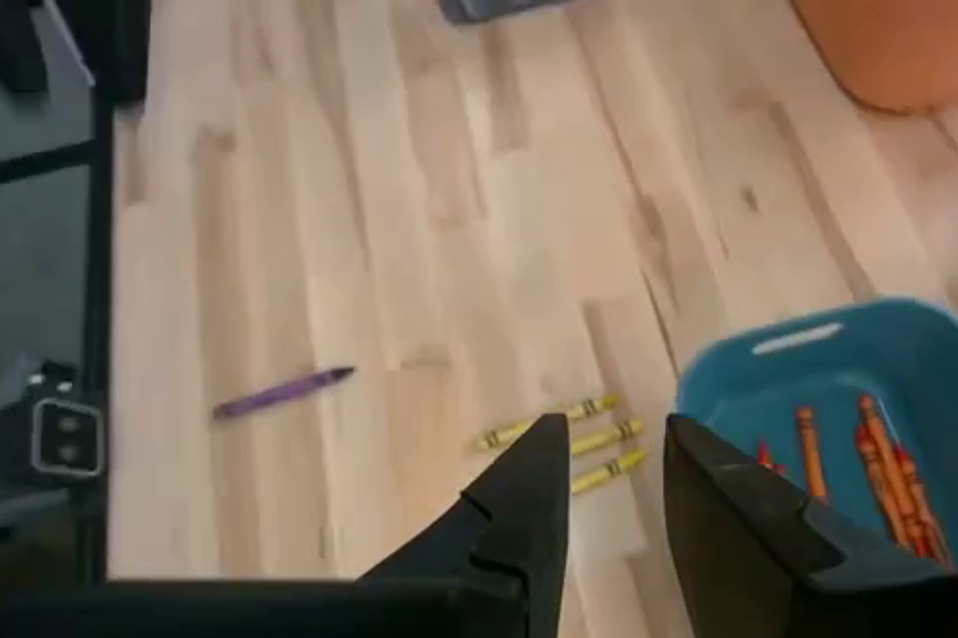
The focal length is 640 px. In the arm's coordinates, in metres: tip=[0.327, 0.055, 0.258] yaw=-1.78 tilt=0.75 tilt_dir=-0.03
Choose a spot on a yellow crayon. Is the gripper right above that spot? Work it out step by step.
Yellow crayon: at (592, 480)
Spot straight below the gripper: (661, 547)
Error right in the image ≈ -0.038 m
Error up in the image ≈ 0.037 m
Image right, in the arm's axes = (cos(yaw), sin(yaw)) = (cos(-1.78), sin(-1.78)) = (-0.208, -0.978)
Image up, in the arm's axes = (-sin(yaw), cos(yaw)) = (0.978, -0.208)
Move = error right × image right + error up × image up = -0.038 × (-0.208, -0.978) + 0.037 × (0.978, -0.208) = (0.044, 0.029) m
Target = tip + move = (0.327, 0.055) + (0.044, 0.029) = (0.371, 0.084) m
Length of the move = √(0.044² + 0.029²) = 0.053 m
Lined up (within 0.02 m)? 0.053 ≥ 0.02, so no
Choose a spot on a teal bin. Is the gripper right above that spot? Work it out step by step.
Teal bin: at (890, 350)
Spot straight below the gripper: (661, 547)
Error right in the image ≈ 0.128 m
Error up in the image ≈ 0.097 m
Image right, in the arm's axes = (cos(yaw), sin(yaw)) = (cos(-1.78), sin(-1.78)) = (-0.208, -0.978)
Image up, in the arm's axes = (-sin(yaw), cos(yaw)) = (0.978, -0.208)
Move = error right × image right + error up × image up = 0.128 × (-0.208, -0.978) + 0.097 × (0.978, -0.208) = (0.068, -0.145) m
Target = tip + move = (0.327, 0.055) + (0.068, -0.145) = (0.395, -0.090) m
Length of the move = √(0.068² + (-0.145)²) = 0.160 m
Lined up (within 0.02 m)? 0.160 ≥ 0.02, so no
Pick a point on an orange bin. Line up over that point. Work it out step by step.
Orange bin: at (919, 51)
Spot straight below the gripper: (661, 547)
Error right in the image ≈ 0.167 m
Error up in the image ≈ 0.272 m
Image right, in the arm's axes = (cos(yaw), sin(yaw)) = (cos(-1.78), sin(-1.78)) = (-0.208, -0.978)
Image up, in the arm's axes = (-sin(yaw), cos(yaw)) = (0.978, -0.208)
Move = error right × image right + error up × image up = 0.167 × (-0.208, -0.978) + 0.272 × (0.978, -0.208) = (0.231, -0.220) m
Target = tip + move = (0.327, 0.055) + (0.231, -0.220) = (0.558, -0.165) m
Length of the move = √(0.231² + (-0.220)²) = 0.319 m
Lined up to begin with (within 0.02 m)? 0.319 ≥ 0.02, so no
